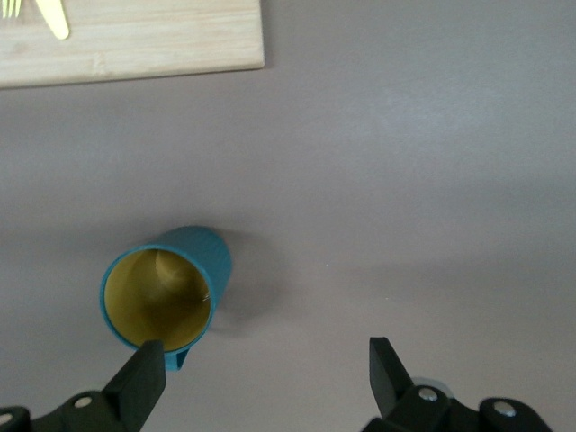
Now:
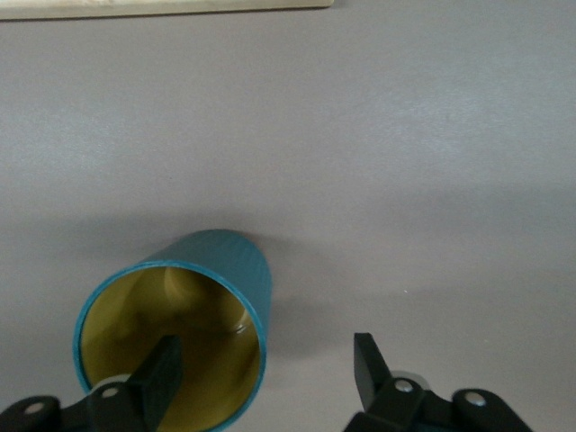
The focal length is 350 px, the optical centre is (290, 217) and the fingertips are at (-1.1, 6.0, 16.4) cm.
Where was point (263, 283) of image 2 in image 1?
[224, 264]
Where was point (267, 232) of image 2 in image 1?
[228, 227]
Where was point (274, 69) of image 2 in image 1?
[226, 112]
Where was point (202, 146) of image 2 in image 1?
[178, 168]
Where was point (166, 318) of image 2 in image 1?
[157, 287]
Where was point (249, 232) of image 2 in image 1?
[215, 227]
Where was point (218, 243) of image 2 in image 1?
[192, 235]
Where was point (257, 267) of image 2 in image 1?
[221, 254]
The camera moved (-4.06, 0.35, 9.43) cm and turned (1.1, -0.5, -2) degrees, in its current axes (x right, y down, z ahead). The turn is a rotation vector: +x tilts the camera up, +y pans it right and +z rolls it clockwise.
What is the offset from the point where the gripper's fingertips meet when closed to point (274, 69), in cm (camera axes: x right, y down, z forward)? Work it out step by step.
Match in image 1: (226, 112)
Lens distortion: small
Corrected for the turn = (226, 112) rotated by (-1.1, 0.5, 2) degrees = (233, 117)
Shift in y = 117 - 69 = 48 px
Pixels from centre = 117 - 217 = -100 px
Depth = (focal length · move down - pixels from centre · move ahead) / shift = (350 · 0.35 - (-100) · 9.43) / 48 = (122.5 - (-943)) / 48 = 1065.5 / 48 = 22.2 cm
Right of the camera = (x - centre x) · depth / focal length = (274 - 290) · 22.2 / 350 = -1.0 cm
Down from the camera = (y - centre y) · depth / focal length = (69 - 217) · 22.2 / 350 = -9.4 cm
From the fingertips = (right, down, depth) - fingertips = (-1.0, -9.4, 22.2) - (-1.1, 6.0, 16.4) = (0.1, -15.4, 5.8) cm
Would closing now pinch that exact spot? no
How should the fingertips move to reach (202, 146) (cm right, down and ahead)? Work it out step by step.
Match in image 1: (178, 168)
Lens distortion: small
Corrected for the turn = (178, 168) rotated by (-1.1, 0.5, 2) degrees = (183, 171)
Shift in y = 171 - 146 = 25 px
Pixels from centre = 171 - 217 = -46 px
Depth = (focal length · move down - pixels from centre · move ahead) / shift = (350 · 0.35 - (-46) · 9.43) / 25 = (122.5 - (-433.78)) / 25 = 556.28 / 25 = 22.3 cm
Right of the camera = (x - centre x) · depth / focal length = (202 - 290) · 22.3 / 350 = -5.6 cm
Down from the camera = (y - centre y) · depth / focal length = (146 - 217) · 22.3 / 350 = -4.5 cm
From the fingertips = (right, down, depth) - fingertips = (-5.6, -4.5, 22.3) - (-1.1, 6.0, 16.4) = (-4.5, -10.5, 5.9) cm
Would closing now pinch that exact spot? no
